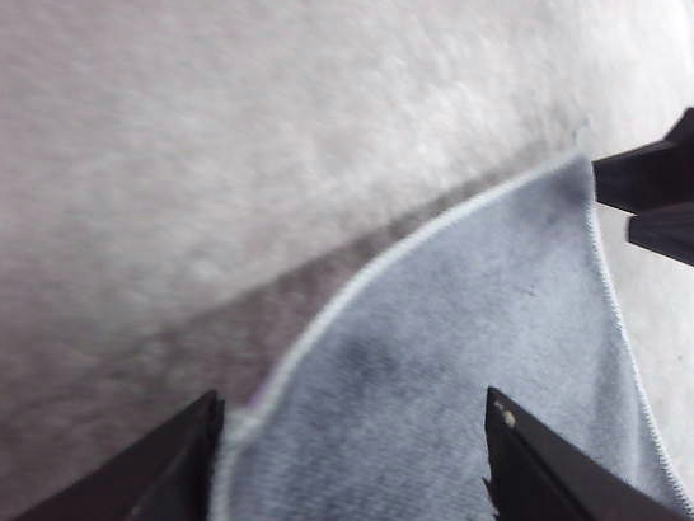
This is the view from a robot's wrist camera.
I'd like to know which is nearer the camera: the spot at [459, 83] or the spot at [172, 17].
Going with the spot at [172, 17].
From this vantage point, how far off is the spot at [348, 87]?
Looks like 190 millimetres.
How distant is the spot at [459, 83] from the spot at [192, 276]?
Somewhere around 152 millimetres.
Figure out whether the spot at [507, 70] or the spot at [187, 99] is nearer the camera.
The spot at [187, 99], it seems.
